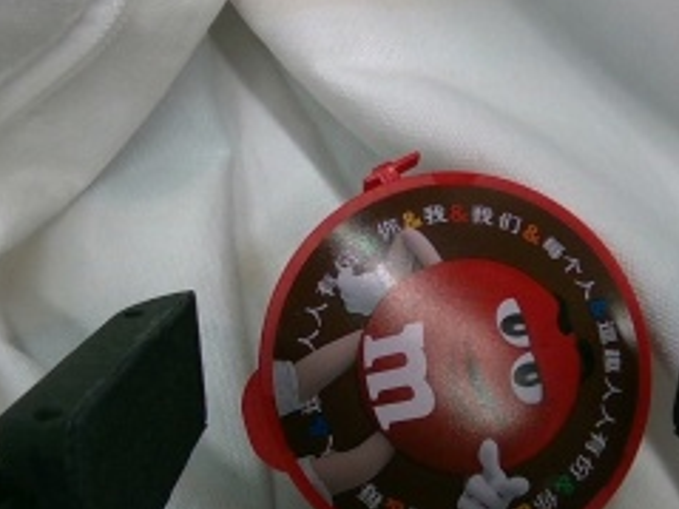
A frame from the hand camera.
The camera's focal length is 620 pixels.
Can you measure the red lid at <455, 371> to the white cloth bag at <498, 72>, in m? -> That's roughly 0.081m.
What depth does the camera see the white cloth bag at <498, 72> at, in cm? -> I'd estimate 14.4cm.
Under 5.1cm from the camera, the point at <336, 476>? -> No.
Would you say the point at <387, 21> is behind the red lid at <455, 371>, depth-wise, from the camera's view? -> Yes.
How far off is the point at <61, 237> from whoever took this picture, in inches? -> Roughly 6.1in from the viewpoint.
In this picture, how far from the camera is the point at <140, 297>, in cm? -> Its depth is about 15.2cm.
